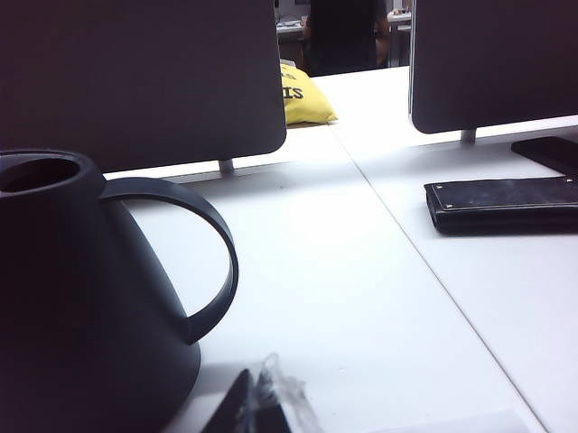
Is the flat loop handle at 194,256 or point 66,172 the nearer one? point 66,172
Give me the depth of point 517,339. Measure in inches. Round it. 12
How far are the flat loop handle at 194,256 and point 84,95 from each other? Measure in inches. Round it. 12
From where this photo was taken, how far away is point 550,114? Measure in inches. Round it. 26
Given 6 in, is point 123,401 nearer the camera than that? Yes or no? No.
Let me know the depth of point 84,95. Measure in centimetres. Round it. 57
